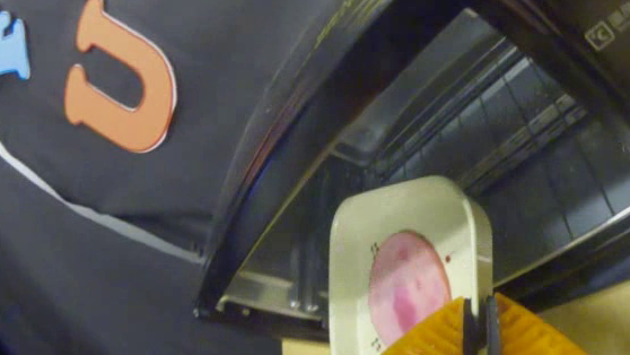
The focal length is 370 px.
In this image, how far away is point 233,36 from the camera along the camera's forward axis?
20.03 inches

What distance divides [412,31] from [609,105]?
0.059m

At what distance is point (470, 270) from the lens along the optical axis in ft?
0.456

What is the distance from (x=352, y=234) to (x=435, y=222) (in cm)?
7.2

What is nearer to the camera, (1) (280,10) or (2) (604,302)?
(2) (604,302)

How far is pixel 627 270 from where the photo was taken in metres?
0.132

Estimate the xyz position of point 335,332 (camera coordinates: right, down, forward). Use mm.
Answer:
(5, 112, 218)

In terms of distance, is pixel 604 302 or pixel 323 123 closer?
pixel 323 123

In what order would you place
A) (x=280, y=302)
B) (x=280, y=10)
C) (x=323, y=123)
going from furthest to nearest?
(x=280, y=10) → (x=280, y=302) → (x=323, y=123)

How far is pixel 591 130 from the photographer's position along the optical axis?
16.3cm

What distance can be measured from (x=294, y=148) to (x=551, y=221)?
16.2 centimetres

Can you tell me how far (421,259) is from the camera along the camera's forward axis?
17.5cm

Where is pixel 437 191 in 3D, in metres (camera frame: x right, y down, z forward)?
(0.058, 0.008, 0.167)

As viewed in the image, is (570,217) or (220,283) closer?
(570,217)

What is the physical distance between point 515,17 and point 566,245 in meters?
0.162

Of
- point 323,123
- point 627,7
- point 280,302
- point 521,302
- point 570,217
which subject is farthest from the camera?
point 280,302

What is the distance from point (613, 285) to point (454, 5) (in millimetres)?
190

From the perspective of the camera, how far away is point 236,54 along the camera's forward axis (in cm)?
52.4

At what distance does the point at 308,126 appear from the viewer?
100 mm

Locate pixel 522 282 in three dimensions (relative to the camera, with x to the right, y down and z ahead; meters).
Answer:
(0.121, 0.077, 0.189)

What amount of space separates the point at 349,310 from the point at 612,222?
0.170m

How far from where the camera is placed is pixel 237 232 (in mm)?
154

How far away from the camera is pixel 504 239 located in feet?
0.694
